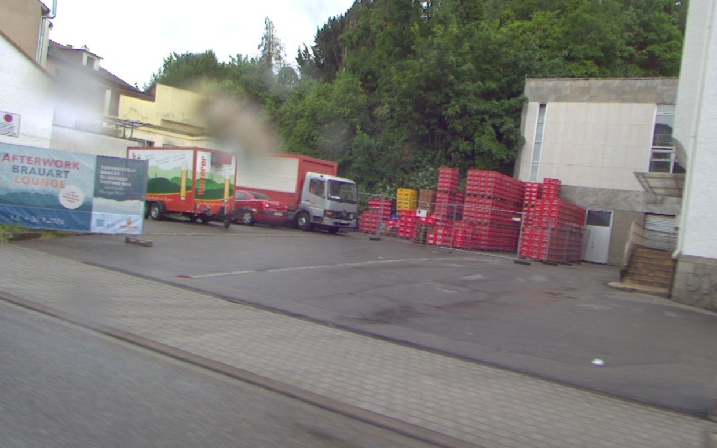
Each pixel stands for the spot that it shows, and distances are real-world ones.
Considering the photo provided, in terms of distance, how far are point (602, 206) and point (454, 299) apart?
88.1 feet

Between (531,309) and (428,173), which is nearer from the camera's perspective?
(531,309)

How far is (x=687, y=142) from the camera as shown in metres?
18.7

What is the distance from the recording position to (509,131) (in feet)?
120

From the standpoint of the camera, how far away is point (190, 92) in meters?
57.4

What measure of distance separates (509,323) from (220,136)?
45.4 metres

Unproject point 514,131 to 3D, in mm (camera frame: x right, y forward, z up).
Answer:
(10008, 36698, 5732)

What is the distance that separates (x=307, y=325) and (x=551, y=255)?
2237 centimetres

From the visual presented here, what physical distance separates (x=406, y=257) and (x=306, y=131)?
2739 centimetres

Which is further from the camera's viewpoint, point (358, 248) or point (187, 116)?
point (187, 116)

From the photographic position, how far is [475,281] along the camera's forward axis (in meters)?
14.5

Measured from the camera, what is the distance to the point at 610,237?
34.3 meters

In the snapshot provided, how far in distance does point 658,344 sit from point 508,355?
116 inches

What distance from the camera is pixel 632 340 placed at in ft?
29.4

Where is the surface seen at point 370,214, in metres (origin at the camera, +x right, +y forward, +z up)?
(0.67, 31.95, 0.50)

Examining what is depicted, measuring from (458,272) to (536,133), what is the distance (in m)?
23.4

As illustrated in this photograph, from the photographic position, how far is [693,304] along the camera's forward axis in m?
14.1

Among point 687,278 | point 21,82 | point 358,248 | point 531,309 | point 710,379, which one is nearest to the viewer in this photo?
point 710,379

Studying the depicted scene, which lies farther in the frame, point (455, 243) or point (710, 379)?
point (455, 243)

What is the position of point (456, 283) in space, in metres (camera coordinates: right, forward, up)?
(2.36, 13.66, -1.37)

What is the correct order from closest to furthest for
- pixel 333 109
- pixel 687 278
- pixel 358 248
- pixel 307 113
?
pixel 687 278 < pixel 358 248 < pixel 333 109 < pixel 307 113

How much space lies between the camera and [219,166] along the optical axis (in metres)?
21.2

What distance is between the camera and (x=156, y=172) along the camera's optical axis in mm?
21580
